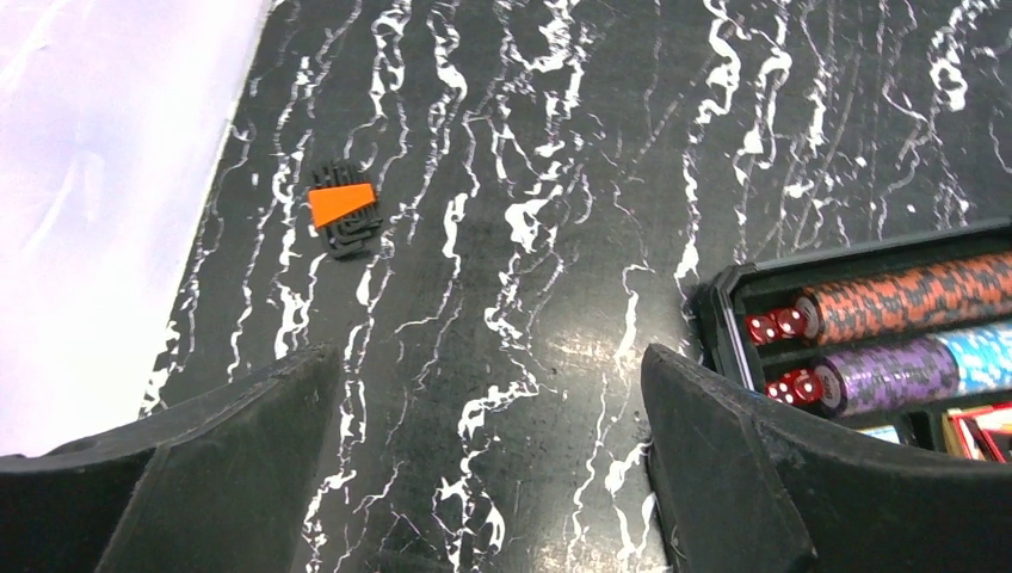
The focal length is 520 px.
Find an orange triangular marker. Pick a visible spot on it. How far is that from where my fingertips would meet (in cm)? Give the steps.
Where the fingertips would meet: pixel (488, 353), depth ≈ 14.9 cm
Orange triangular marker: pixel (343, 209), depth ≈ 39.6 cm
Forward = object depth − fingertip depth = 39.6 − 14.9 = 24.7 cm
Right of the fingertips ≈ -11.5 cm
Down from the fingertips ≈ -8.1 cm
Total distance = √(forward² + right² + down²) = √(24.7² + (-11.5)² + (-8.1)²) = 28.4 cm
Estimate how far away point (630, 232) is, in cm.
38.7
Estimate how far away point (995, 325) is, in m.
0.322
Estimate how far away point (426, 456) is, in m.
0.362
